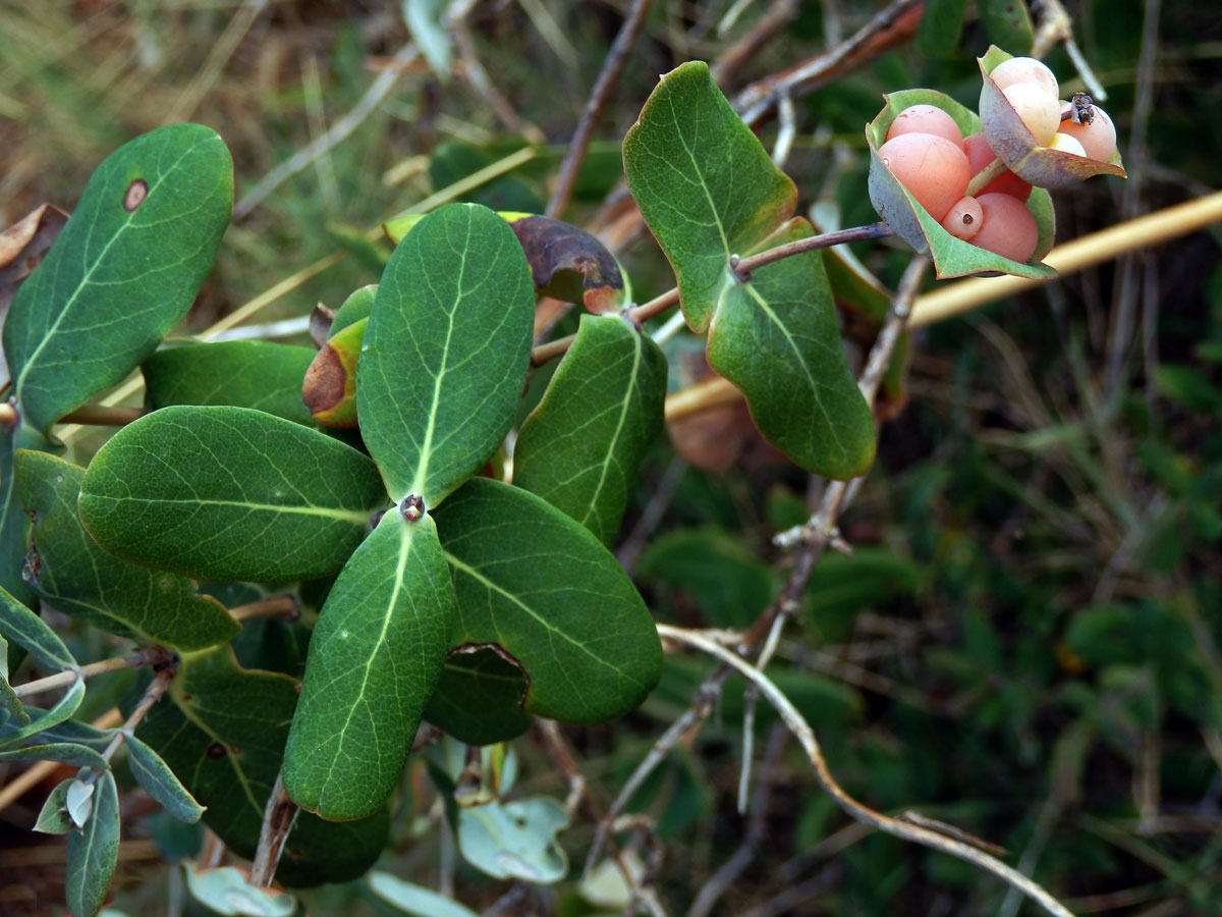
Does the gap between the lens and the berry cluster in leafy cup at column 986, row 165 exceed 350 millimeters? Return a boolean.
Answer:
False
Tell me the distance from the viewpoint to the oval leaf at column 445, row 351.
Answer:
Approximately 172 millimeters.
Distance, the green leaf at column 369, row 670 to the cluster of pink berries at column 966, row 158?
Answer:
Approximately 84 millimeters.
